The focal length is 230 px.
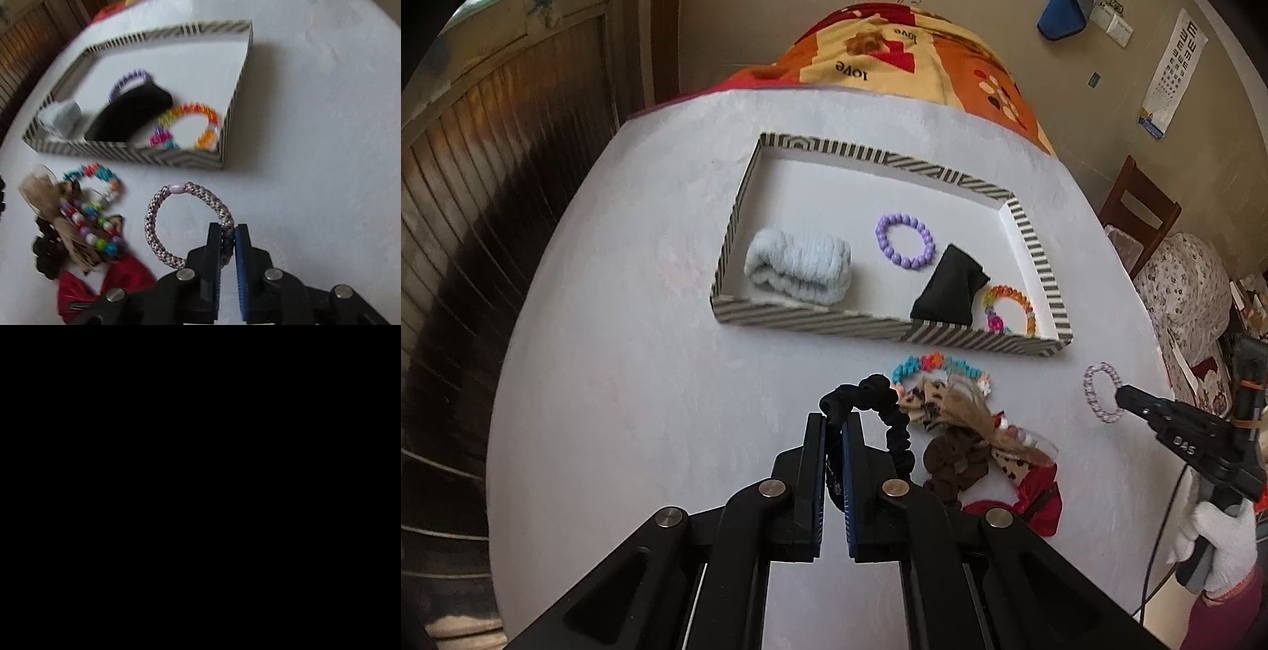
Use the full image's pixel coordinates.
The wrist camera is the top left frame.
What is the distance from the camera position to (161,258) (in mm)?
125

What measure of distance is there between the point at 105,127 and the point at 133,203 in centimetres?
8.9

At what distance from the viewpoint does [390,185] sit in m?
0.153

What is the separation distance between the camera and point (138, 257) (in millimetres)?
181

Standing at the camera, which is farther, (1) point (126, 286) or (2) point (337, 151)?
(2) point (337, 151)

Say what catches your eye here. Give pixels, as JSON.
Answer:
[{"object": "pink-and-black braided bracelet", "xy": [168, 215]}, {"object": "red bow", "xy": [106, 286]}]

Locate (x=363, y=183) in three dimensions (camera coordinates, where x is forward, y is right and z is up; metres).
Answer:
(0.163, 0.143, -0.017)

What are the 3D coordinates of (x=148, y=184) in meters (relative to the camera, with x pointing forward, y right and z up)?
(0.217, -0.051, -0.021)

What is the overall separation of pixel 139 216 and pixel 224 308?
0.361 ft

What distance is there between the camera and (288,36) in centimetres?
29.5

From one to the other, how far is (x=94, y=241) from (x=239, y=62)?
0.269 meters

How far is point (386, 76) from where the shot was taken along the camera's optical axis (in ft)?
0.713

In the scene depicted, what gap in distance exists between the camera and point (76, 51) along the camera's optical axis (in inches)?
17.44

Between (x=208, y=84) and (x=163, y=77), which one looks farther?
(x=163, y=77)

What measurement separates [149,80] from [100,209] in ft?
0.619

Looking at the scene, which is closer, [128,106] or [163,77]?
[128,106]

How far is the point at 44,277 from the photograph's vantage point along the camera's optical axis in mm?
190

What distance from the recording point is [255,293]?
0.066 meters
